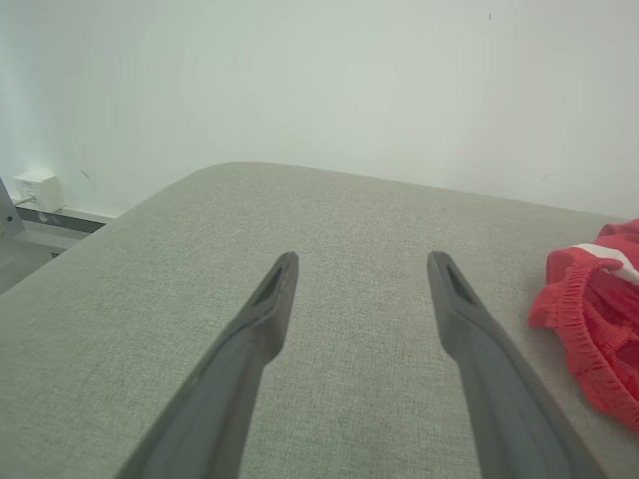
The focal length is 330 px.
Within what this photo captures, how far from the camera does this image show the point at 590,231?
35.9 centimetres

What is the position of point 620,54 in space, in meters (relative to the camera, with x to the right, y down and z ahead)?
(0.491, -0.308, 0.468)

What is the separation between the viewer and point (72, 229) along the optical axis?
0.89m

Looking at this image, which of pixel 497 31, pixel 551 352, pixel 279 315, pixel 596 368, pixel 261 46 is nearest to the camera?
pixel 279 315

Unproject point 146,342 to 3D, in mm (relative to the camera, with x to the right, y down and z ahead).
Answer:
(-117, 70, 229)

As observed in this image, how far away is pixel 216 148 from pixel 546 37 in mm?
643

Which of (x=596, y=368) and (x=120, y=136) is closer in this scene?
(x=596, y=368)

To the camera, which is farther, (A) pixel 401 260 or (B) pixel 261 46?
(B) pixel 261 46

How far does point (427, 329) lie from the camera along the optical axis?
233mm

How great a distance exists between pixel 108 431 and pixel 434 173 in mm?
618

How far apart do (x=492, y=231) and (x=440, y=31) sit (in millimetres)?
383

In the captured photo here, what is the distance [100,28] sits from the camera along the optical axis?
2.164 ft

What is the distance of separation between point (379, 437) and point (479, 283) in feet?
0.52

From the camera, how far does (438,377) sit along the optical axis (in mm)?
205

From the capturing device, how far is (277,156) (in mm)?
696

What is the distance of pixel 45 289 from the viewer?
0.28 meters

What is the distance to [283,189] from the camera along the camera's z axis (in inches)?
16.84

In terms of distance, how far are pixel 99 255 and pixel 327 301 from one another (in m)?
0.22

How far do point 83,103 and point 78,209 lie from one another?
28.6cm

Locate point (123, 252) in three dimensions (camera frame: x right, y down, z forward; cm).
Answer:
(-18.0, 1.2, 31.8)

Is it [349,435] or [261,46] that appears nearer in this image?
[349,435]

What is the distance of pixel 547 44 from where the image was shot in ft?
1.61

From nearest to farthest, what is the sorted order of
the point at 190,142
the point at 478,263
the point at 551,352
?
1. the point at 551,352
2. the point at 478,263
3. the point at 190,142
